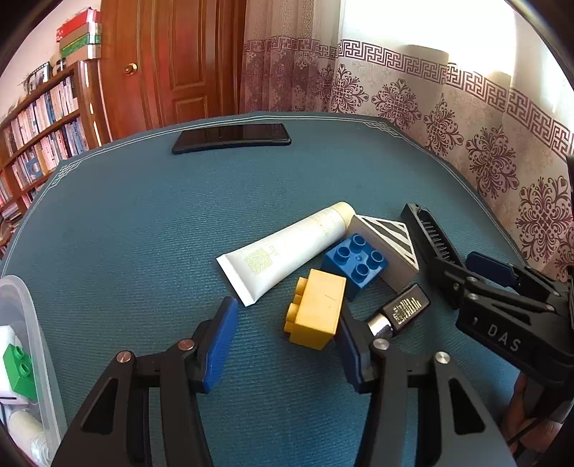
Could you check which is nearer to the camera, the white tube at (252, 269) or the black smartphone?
The white tube.
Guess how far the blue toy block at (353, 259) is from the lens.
132 millimetres.
